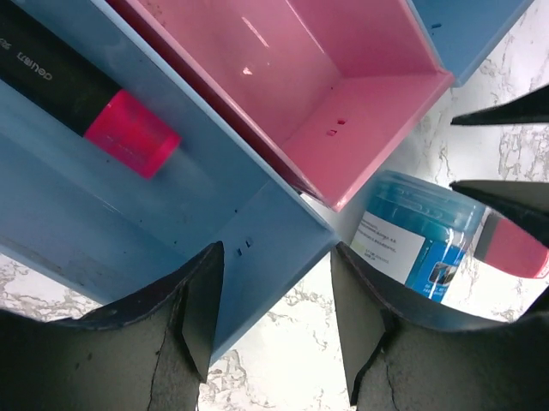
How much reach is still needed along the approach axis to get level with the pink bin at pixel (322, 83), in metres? 0.094 metres from the fingertips.
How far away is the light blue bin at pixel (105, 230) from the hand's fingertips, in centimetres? My estimate: 7.8 centimetres.
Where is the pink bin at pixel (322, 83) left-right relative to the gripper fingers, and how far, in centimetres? Close to 2.6 centimetres to the right.
